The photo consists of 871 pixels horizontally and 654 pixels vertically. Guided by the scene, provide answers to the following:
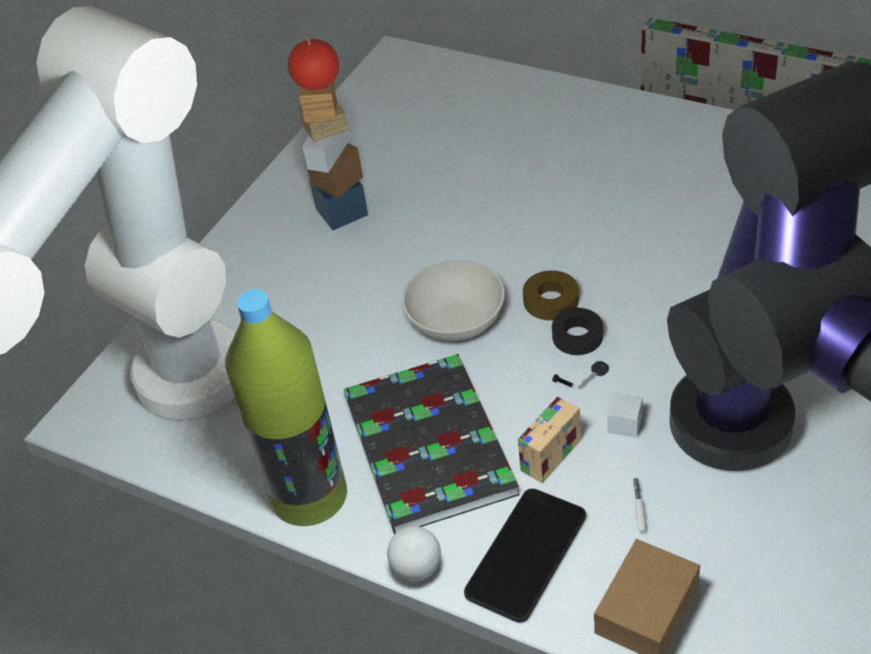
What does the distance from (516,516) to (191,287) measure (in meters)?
0.439

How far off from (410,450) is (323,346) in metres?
0.220

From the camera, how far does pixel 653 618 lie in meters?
1.231

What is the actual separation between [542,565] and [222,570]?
4.153 ft

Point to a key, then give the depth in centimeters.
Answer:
(595, 371), 150.4 centimeters

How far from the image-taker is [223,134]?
3.419 meters

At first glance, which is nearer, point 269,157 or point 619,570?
point 619,570

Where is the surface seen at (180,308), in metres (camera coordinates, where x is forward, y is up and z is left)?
(1.408, 0.020, 0.284)

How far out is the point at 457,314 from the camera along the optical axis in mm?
1592

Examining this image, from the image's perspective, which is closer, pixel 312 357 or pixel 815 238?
pixel 815 238

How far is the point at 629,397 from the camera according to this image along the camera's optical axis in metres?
1.433

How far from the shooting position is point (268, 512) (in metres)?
1.415

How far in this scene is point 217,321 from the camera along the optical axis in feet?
5.196

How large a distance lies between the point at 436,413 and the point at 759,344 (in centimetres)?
50.9

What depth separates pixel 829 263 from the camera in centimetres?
103.3

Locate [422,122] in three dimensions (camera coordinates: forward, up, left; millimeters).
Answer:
(1879, 304, 20)

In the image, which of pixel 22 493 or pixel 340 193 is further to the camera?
pixel 22 493

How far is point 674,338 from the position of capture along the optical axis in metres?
1.343
